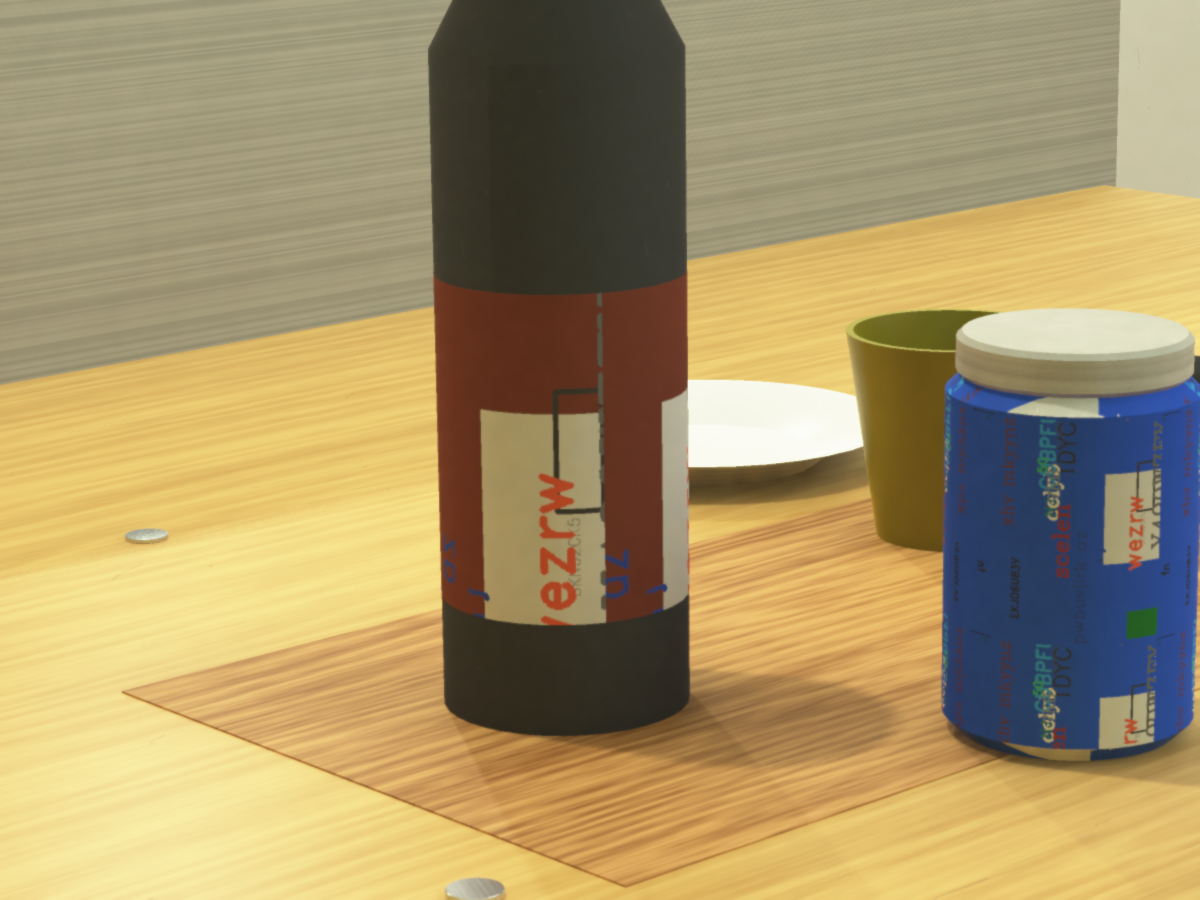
Depth estimate for the jar at (1071, 533), please.
1: 1092 mm
2: 2402 mm
3: 5279 mm
1
How far away does the surface at (638, 528) sit from the point where this was shot?
1: 2860 mm
2: 4530 mm
3: 1140 mm
4: 1806 mm
3
camera to the surface at (1086, 167) distance pls
1: 2265 mm
2: 1302 mm
1
How far away does the coin at (146, 536) sit from the point where this was shot?
1: 2317 mm
2: 856 mm
3: 3813 mm
4: 1409 mm
4
How far into the scene is the surface at (618, 315), counting from the camera?
1: 1119 mm
2: 1883 mm
3: 665 mm
1
Camera distance of the surface at (39, 173)?
1: 1705 mm
2: 3387 mm
1
Could you estimate how far the surface at (961, 440) is from the camera?
1: 361 mm
2: 1111 mm
3: 764 mm
4: 525 mm
2
